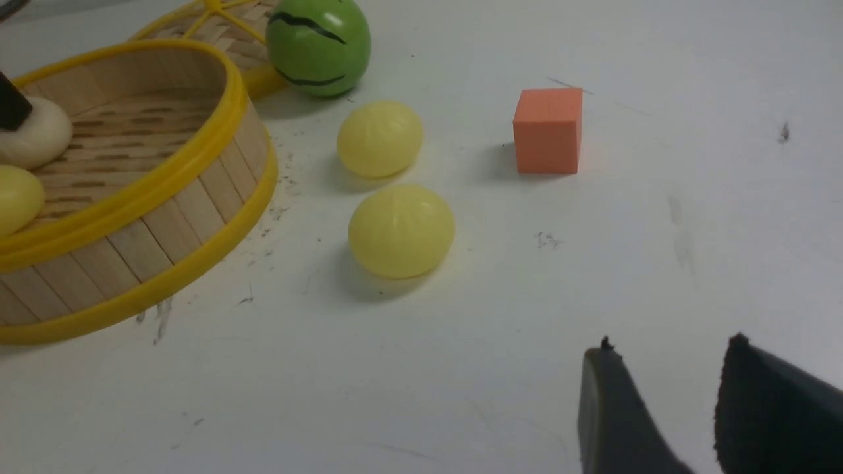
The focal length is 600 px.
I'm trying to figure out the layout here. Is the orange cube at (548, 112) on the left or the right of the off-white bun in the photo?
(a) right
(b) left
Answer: (a) right
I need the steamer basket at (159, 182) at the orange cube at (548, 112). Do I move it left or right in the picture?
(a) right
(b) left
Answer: (a) right
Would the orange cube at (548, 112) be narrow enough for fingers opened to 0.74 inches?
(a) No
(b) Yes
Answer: (a) No
